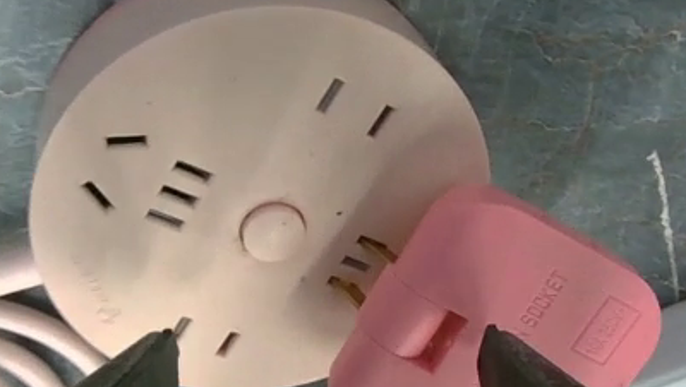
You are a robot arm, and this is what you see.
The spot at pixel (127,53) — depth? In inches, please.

I'd estimate 5.3 in.

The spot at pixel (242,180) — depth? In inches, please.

I'd estimate 6.0 in.

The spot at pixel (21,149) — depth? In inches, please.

I'd estimate 6.7 in.

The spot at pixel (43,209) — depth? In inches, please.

I'd estimate 5.7 in.

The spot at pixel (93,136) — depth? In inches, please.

I'd estimate 5.5 in.

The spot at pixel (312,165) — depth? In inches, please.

I'd estimate 6.1 in.

